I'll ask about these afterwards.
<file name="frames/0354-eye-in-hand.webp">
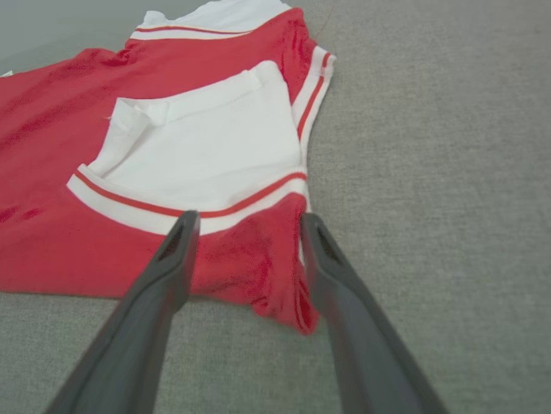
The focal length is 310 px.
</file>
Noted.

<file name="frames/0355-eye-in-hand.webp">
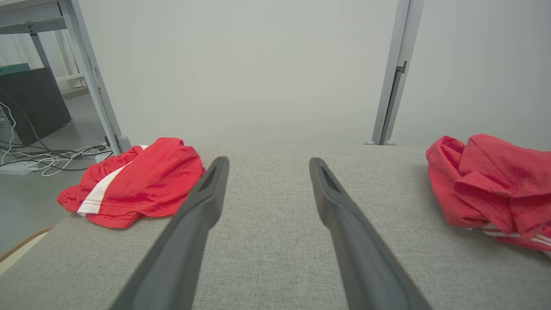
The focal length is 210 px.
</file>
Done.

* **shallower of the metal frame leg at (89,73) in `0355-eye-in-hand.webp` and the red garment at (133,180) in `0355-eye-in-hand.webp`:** the red garment
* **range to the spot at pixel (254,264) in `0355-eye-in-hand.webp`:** 8.3 inches
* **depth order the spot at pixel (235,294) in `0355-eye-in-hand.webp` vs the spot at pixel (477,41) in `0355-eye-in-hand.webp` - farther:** the spot at pixel (477,41) in `0355-eye-in-hand.webp`
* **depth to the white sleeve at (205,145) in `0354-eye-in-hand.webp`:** 7.2 inches
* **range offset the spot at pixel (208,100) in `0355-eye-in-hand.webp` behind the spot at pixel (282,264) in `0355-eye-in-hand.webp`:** 20.7 inches
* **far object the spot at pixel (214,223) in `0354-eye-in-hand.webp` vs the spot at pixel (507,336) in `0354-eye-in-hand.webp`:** the spot at pixel (214,223) in `0354-eye-in-hand.webp`
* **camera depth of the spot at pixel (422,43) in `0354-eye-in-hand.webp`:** 7.9 inches
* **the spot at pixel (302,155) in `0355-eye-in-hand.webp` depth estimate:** 16.2 inches
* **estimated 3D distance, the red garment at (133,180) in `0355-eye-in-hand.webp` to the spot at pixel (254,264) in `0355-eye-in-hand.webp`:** 8.2 inches
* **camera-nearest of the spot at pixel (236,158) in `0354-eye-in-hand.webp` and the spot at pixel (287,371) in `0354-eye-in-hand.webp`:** the spot at pixel (287,371) in `0354-eye-in-hand.webp`
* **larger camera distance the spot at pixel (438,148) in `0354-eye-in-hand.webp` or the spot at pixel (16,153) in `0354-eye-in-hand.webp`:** the spot at pixel (16,153) in `0354-eye-in-hand.webp`
